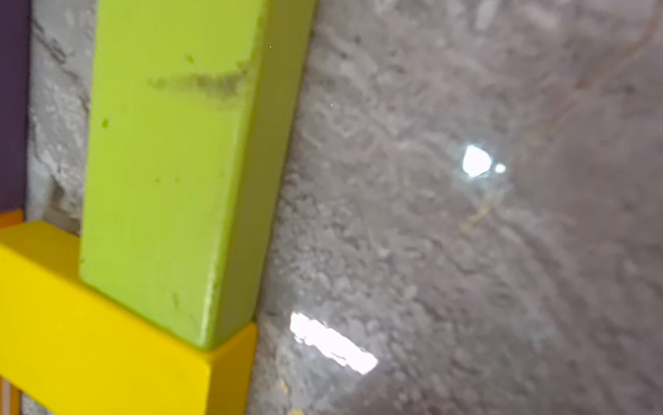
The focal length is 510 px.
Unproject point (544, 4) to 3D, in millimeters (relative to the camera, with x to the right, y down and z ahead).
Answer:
(26, -23, 66)

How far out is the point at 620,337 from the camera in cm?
7.0

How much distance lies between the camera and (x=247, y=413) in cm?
9.8

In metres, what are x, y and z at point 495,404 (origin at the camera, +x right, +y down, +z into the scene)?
(0.024, 0.027, 0.078)

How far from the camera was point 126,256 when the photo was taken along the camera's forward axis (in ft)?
0.27

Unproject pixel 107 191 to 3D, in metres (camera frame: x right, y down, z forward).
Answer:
(-0.038, -0.002, 0.081)

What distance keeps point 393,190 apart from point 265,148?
0.02m

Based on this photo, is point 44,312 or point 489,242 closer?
point 489,242

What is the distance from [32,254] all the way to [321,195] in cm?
6.1

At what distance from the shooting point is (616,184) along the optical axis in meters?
0.07

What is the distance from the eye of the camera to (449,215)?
0.247ft

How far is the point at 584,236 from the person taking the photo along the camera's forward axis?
69mm

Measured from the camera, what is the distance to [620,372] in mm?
71

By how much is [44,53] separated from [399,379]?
0.09 metres

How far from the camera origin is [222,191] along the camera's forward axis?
0.235 feet

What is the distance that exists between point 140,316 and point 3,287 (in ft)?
0.12

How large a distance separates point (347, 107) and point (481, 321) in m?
0.04

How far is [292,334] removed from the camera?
0.09 m

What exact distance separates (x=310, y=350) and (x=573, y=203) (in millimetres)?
46

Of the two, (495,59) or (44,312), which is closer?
(495,59)

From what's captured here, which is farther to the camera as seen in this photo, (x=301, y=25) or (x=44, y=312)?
(x=44, y=312)
